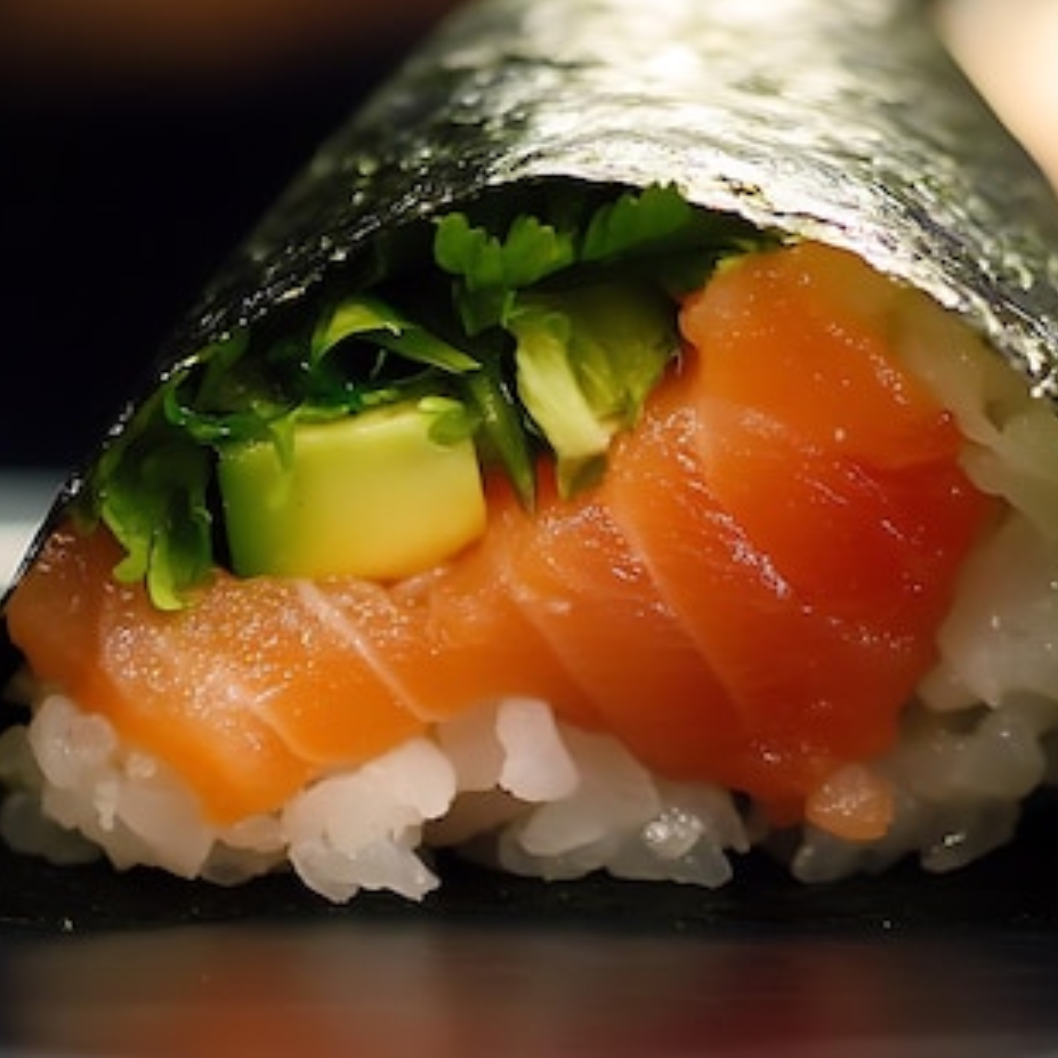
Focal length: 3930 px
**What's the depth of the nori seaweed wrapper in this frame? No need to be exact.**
Its depth is about 198 millimeters.

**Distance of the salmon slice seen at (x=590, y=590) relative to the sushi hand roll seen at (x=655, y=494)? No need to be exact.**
The distance is about 6 millimeters.

